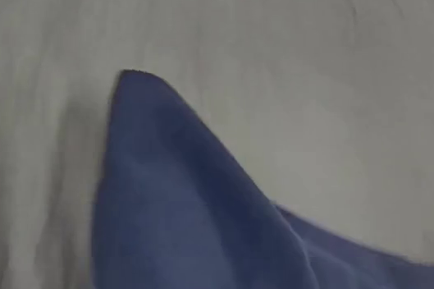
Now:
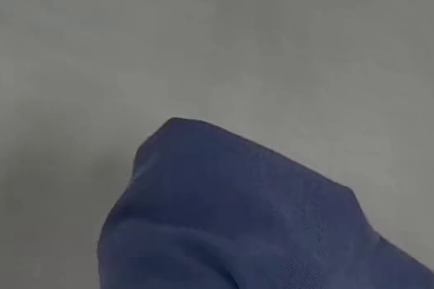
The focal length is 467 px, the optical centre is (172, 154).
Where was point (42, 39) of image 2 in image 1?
out of view
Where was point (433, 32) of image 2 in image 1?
out of view
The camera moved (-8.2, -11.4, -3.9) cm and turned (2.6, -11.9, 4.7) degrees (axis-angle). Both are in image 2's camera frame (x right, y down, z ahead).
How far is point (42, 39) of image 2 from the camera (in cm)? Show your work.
Match in image 1: out of view, so can't triangulate
Depth: about 26.4 cm
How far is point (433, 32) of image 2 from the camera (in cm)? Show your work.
Match in image 1: out of view, so can't triangulate
Depth: about 45.1 cm
